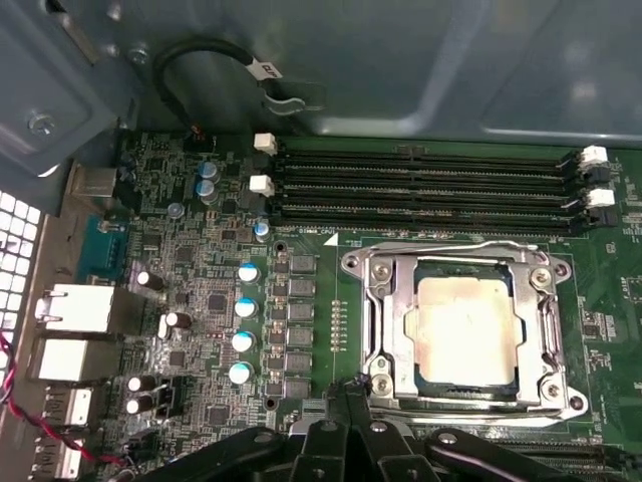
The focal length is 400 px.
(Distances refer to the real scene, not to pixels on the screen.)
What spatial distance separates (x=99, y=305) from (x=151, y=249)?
42 millimetres

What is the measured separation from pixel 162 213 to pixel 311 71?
93 mm

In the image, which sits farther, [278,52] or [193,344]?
[193,344]

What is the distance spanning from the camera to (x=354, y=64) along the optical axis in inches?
6.08

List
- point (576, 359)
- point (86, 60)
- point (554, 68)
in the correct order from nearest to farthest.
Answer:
point (86, 60) < point (554, 68) < point (576, 359)

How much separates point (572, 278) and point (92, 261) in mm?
213

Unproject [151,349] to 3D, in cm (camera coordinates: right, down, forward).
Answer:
(-7.2, 4.4, 17.0)

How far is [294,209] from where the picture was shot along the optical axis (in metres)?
0.184

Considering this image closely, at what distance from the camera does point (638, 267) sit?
0.181m

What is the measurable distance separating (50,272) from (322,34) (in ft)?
0.439

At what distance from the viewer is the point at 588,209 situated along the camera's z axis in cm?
17.4

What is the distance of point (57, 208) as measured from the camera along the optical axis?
0.503 feet

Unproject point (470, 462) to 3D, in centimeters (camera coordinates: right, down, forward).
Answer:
(3.4, 4.8, 8.8)

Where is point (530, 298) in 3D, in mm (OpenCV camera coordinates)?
(90, 22, 169)

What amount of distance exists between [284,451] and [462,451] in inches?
1.65

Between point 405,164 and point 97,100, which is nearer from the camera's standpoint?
point 97,100

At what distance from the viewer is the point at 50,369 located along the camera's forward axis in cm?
14.0

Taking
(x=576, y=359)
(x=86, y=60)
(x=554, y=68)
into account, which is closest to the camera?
(x=86, y=60)

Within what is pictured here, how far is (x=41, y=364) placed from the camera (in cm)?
14.1

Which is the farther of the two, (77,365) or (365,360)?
(365,360)

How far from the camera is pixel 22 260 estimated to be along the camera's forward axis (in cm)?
13.7

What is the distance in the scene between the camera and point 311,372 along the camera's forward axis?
16.5cm

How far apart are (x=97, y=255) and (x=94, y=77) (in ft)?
0.253
